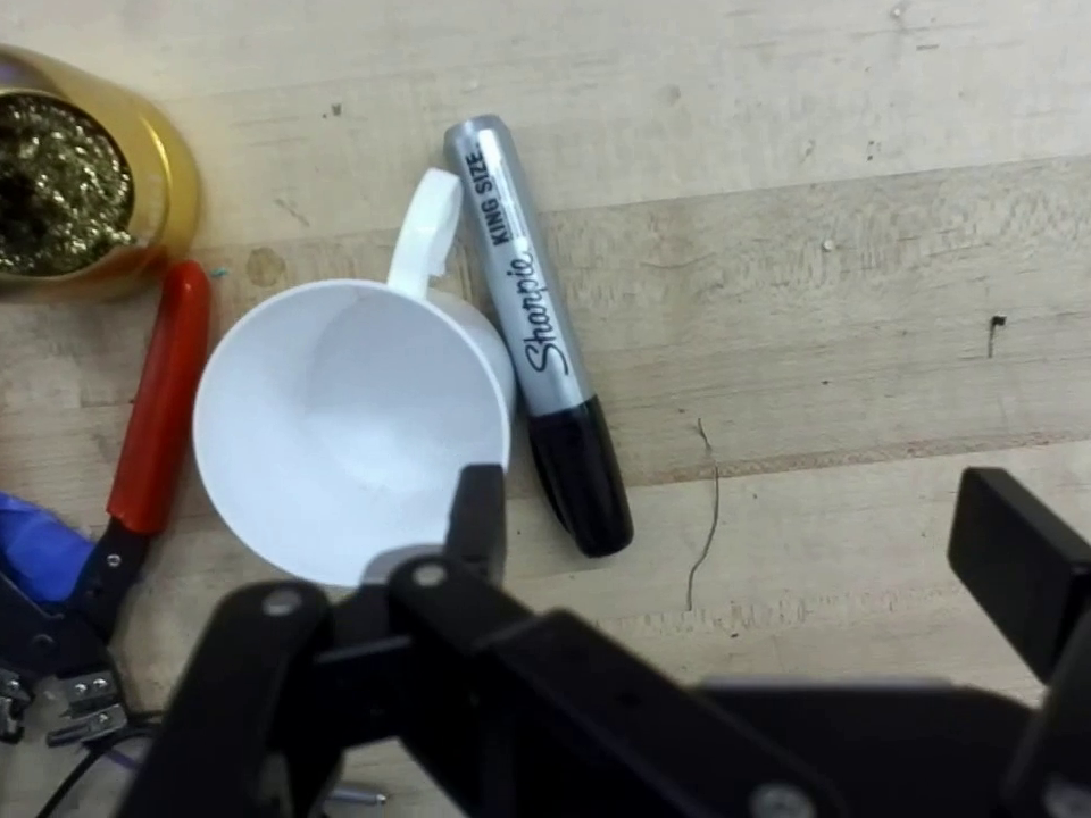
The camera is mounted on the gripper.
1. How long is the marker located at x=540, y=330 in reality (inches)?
It's 5.4 inches long.
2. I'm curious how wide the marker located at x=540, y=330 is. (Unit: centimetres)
roughly 2.0 centimetres
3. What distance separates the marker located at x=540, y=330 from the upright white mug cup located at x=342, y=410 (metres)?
Approximately 0.069 metres.
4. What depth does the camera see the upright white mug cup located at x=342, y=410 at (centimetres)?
I'd estimate 26.4 centimetres.
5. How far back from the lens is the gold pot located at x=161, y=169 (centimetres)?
About 23.8 centimetres from the camera.
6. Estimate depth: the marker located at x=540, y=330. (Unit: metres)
About 0.249 metres.
